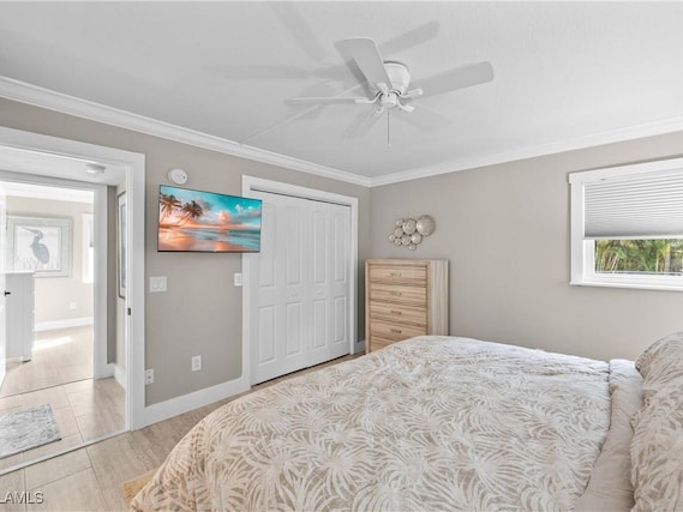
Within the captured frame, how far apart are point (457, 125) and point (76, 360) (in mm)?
5006

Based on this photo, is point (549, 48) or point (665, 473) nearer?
point (665, 473)

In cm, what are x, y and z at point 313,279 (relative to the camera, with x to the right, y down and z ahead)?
(-32, 28, 397)

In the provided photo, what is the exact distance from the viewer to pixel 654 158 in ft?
8.44

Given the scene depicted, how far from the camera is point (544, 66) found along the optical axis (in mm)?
1811

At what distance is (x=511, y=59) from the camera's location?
1748 millimetres

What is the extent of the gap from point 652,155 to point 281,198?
10.6 feet

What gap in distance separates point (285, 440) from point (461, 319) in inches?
114

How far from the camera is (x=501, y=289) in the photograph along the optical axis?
3.35m

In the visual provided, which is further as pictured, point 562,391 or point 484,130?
point 484,130

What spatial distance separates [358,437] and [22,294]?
4.77 m

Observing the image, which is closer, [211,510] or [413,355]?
[211,510]

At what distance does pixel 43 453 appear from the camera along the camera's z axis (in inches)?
88.3

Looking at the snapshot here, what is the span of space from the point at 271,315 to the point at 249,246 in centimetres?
85

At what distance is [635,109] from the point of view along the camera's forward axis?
2.33 metres

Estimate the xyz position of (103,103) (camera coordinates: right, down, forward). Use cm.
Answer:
(-162, -104, 230)

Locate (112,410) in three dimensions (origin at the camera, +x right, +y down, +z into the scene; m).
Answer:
(-1.95, 1.31, 2.87)

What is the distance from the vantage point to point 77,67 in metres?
1.87

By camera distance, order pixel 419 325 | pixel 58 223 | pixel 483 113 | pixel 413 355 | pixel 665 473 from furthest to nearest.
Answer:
1. pixel 58 223
2. pixel 419 325
3. pixel 483 113
4. pixel 413 355
5. pixel 665 473

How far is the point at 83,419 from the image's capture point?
2.72m

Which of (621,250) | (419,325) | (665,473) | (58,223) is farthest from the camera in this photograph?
(58,223)

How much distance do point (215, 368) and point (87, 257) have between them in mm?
4725

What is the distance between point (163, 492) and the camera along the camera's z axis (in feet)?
4.15
